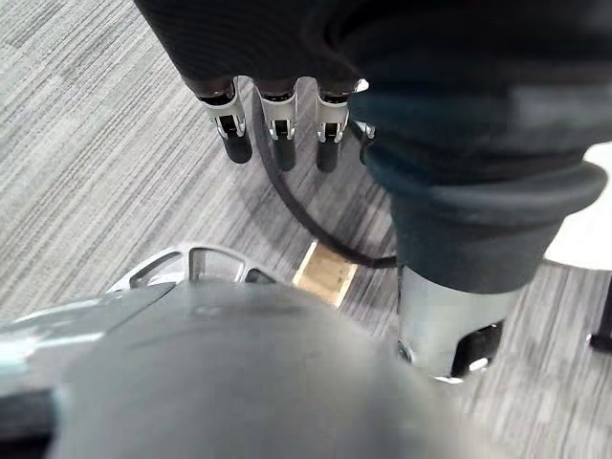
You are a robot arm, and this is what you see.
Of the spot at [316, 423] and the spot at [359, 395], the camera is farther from the spot at [359, 395].
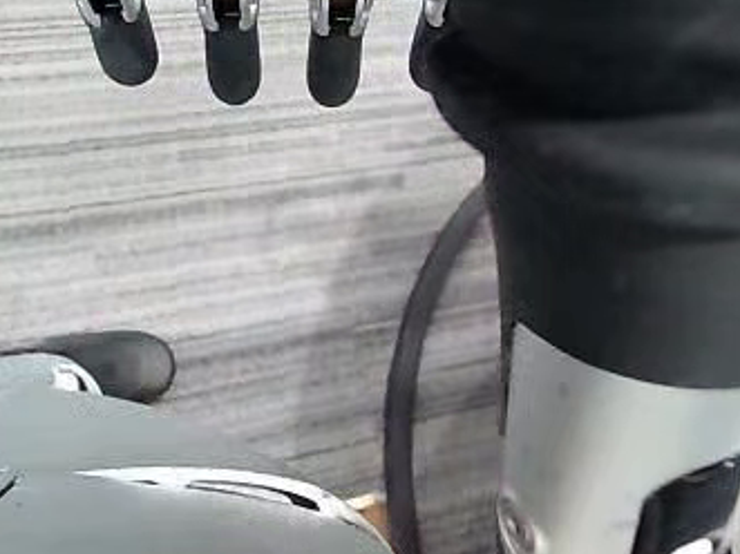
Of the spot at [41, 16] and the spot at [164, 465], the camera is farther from the spot at [41, 16].
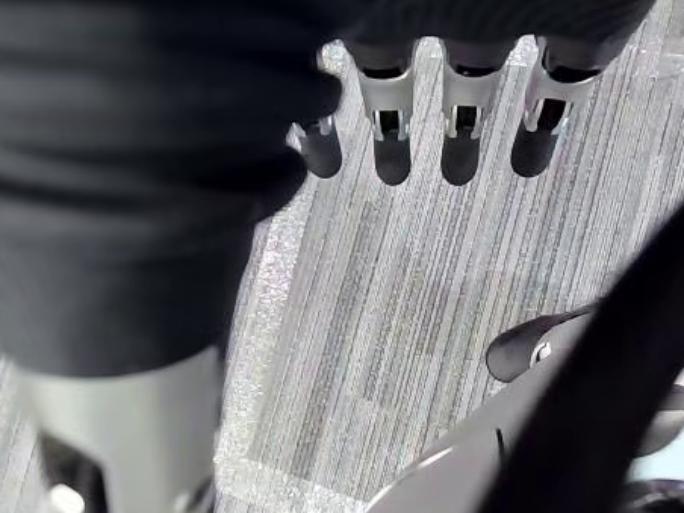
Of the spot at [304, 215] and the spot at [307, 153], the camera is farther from the spot at [304, 215].
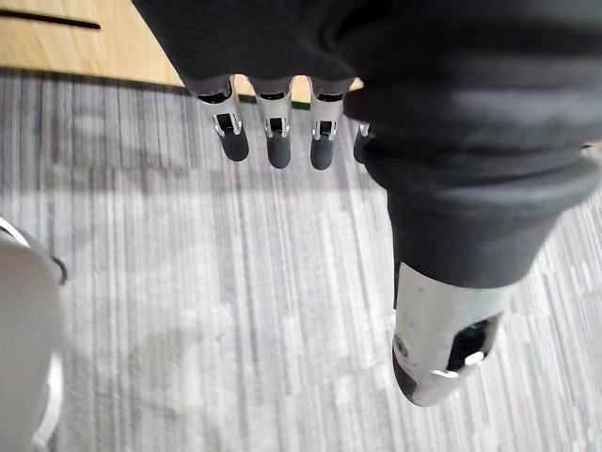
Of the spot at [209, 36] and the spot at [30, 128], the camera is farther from the spot at [30, 128].
